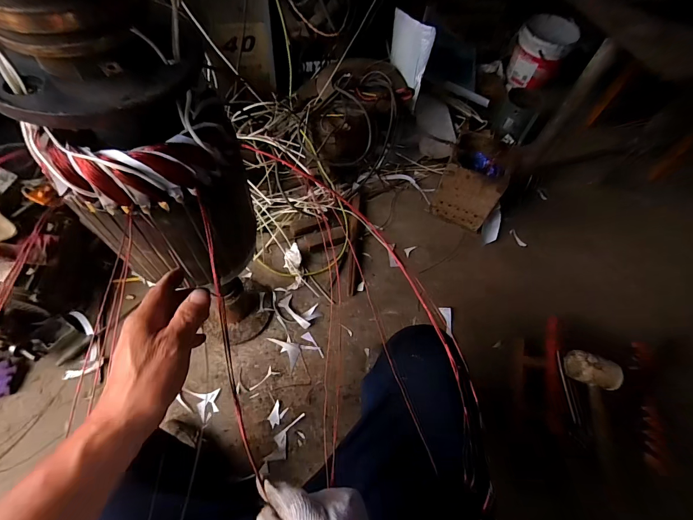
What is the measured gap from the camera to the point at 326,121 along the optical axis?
1157mm

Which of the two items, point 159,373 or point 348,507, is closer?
point 159,373

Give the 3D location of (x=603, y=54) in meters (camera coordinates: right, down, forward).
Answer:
(0.580, -0.466, 0.788)

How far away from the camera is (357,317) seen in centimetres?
101.3

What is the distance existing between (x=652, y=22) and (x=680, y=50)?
85 millimetres

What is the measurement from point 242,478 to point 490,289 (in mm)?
846

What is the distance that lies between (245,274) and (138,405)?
0.816 metres

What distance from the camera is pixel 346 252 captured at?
1.106 meters

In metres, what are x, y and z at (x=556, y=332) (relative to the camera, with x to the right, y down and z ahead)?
(0.485, 0.168, 0.807)

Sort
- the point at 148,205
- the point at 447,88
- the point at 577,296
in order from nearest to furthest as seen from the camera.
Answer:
1. the point at 148,205
2. the point at 577,296
3. the point at 447,88

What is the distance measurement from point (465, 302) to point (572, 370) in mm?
396

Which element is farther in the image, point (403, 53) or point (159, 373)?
point (403, 53)

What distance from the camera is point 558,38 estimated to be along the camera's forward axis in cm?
150.9

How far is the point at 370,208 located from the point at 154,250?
2.750 feet

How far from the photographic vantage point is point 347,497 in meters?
0.320

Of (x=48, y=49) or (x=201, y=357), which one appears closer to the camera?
(x=48, y=49)

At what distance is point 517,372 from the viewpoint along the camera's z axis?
929 millimetres

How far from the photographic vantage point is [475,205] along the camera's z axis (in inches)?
44.35

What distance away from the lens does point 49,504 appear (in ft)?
0.761

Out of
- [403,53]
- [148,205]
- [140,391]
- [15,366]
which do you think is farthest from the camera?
[403,53]

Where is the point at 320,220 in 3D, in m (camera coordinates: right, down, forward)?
(-0.084, -0.130, 1.144)

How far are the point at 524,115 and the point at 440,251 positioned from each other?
2.110ft

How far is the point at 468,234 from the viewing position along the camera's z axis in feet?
4.024
